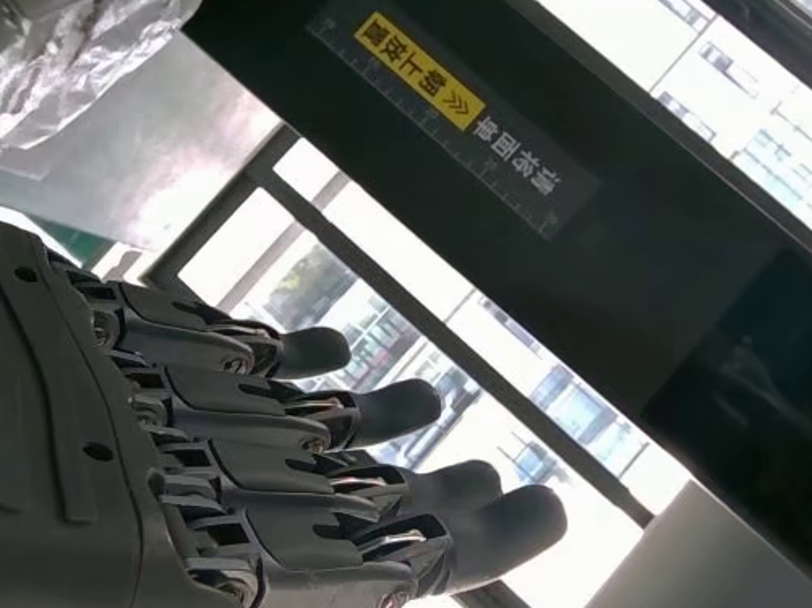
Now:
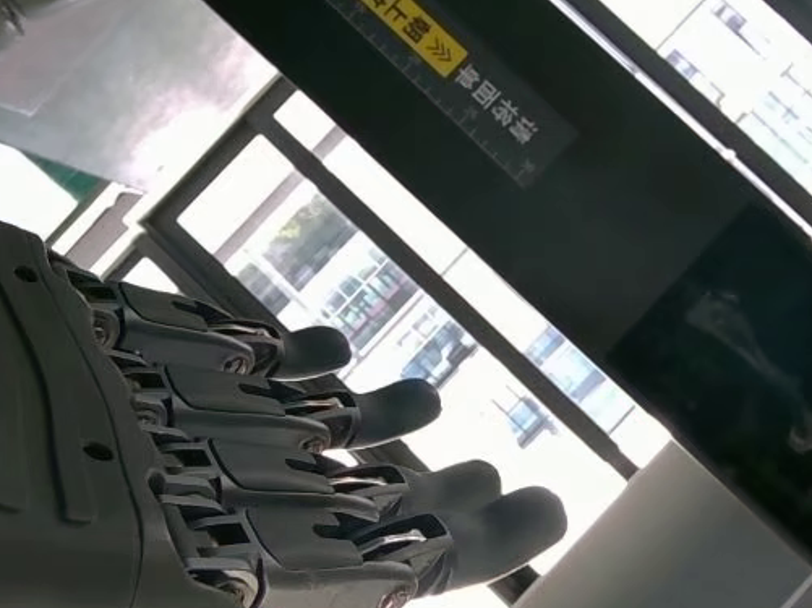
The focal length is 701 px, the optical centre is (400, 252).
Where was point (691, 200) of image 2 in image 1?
[719, 246]
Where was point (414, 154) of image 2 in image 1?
[433, 208]
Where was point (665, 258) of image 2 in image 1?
[696, 306]
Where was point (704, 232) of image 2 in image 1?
[734, 278]
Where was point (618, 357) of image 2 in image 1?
[653, 410]
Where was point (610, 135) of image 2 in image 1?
[632, 182]
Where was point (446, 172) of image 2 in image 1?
[467, 225]
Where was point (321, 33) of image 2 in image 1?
[335, 88]
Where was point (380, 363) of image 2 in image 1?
hidden
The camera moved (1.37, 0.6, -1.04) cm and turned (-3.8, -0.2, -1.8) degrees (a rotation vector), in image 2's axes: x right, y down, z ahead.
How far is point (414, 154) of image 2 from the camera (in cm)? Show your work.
Same point in image 1: (433, 208)
Lens distortion: small
With the camera's turn undone = (433, 208) rotated by (3.8, 0.2, 1.8) degrees = (438, 162)
Parallax in x = 438 − 414 = 24 px
Pixels from centre = 438 − 400 = 38 px
Depth = (focal length × move right − pixels from centre × move ahead) ÷ parallax = (701 × 1.37 − 38 × (-1.04)) ÷ 24 = (960.37 − (-39.52)) ÷ 24 = 999.89 ÷ 24 = 41.7 cm
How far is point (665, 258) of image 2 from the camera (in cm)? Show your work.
Same point in image 1: (696, 306)
Lens distortion: small
With the camera's turn undone = (696, 306) rotated by (3.8, 0.2, 1.8) degrees = (697, 269)
Parallax in x = 697 − 665 = 32 px
Pixels from centre = 697 − 400 = 297 px
Depth = (focal length × move right − pixels from centre × move ahead) ÷ parallax = (701 × 1.37 − 297 × (-1.04)) ÷ 32 = (960.37 − (-308.88)) ÷ 32 = 1269.25 ÷ 32 = 39.7 cm
